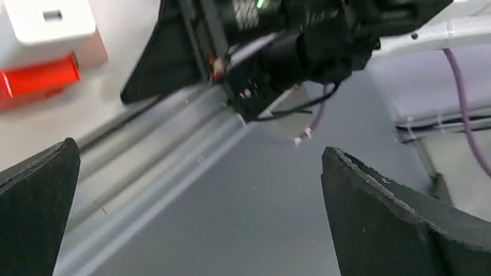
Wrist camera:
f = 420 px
When the gripper slides sideways to push the white plug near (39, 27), which side of the gripper leads, left or right, from the camera's view? left
If something struck the white plug on its left as seen in the photo, would the white plug move toward the edge or the middle of the frame? the middle
Were the photo printed and hung upside down on a wall, which of the red adapter block near (19, 88) or the white plug would be seen nearer the ceiling? the red adapter block
